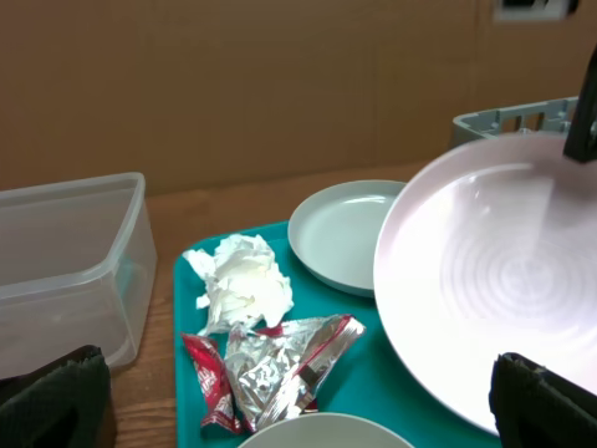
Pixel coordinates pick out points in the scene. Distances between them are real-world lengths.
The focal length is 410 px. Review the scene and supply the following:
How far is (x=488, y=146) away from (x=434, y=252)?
0.081 metres

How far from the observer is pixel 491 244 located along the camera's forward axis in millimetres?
273

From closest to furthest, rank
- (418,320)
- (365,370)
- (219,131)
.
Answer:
(418,320), (365,370), (219,131)

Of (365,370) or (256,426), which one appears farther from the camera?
(365,370)

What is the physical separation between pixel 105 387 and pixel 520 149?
280 mm

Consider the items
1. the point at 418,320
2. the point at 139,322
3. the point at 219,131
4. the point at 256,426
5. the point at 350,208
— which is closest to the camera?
the point at 256,426

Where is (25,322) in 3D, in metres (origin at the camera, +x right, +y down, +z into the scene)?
(-0.184, 0.067, 0.272)

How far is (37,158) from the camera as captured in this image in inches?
22.62

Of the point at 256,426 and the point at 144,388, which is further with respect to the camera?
the point at 144,388

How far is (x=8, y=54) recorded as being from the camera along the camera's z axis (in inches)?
20.08

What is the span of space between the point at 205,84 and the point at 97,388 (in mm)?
522

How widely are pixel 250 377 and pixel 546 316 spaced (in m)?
0.194

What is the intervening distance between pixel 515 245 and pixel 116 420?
301 mm

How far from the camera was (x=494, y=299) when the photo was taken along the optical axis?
0.856ft

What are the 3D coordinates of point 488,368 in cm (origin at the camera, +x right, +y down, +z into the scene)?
(11.6, 8.8, 24.3)

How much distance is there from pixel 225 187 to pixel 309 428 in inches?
17.59

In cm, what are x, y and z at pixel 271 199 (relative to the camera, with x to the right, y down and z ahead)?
(-3.7, -3.4, 56.2)

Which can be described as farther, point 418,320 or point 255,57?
point 255,57

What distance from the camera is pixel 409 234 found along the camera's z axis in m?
0.280

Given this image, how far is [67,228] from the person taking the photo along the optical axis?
0.416m

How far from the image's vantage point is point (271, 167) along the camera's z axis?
2.029ft

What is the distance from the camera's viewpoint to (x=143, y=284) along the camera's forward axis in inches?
14.48

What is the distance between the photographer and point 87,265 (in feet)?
1.435
